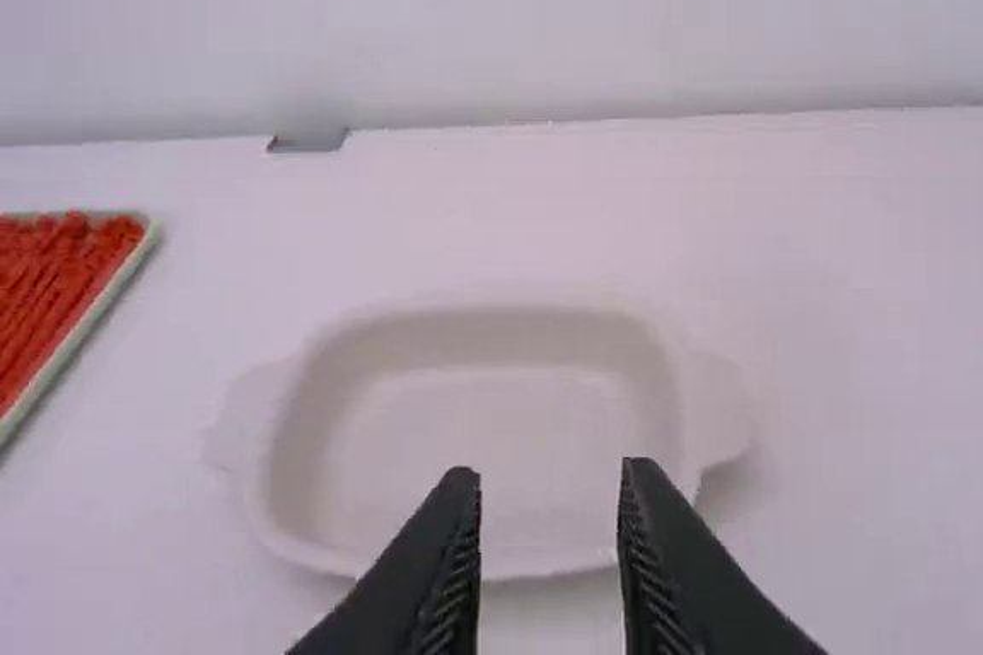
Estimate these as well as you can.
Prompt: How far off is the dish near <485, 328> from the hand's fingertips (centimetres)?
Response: about 26.7 cm

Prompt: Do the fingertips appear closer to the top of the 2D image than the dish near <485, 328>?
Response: no

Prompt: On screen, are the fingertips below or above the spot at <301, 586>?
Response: above

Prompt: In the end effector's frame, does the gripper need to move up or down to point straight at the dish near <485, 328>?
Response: down

